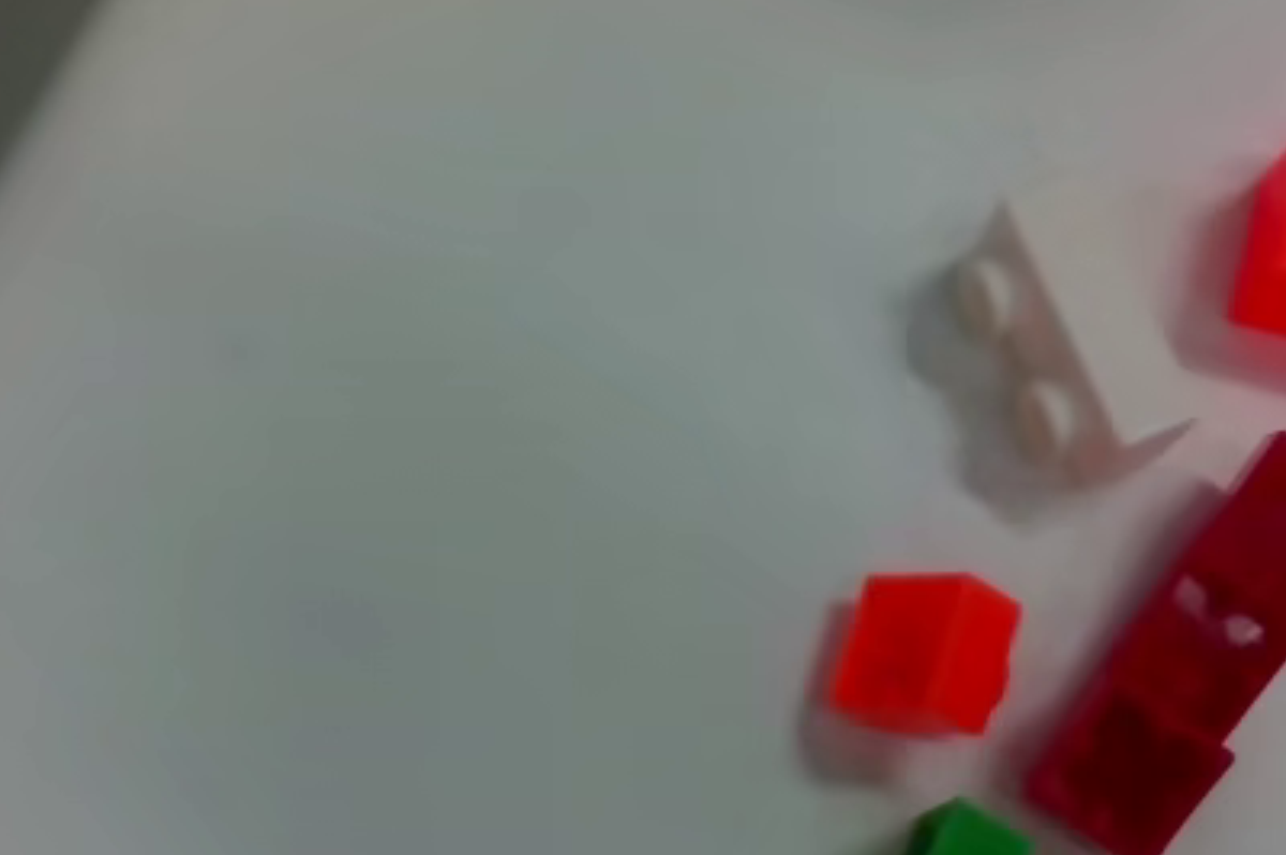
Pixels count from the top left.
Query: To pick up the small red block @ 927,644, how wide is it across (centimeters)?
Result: I'd say 1.7 cm.
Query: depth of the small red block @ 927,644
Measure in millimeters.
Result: About 212 mm.
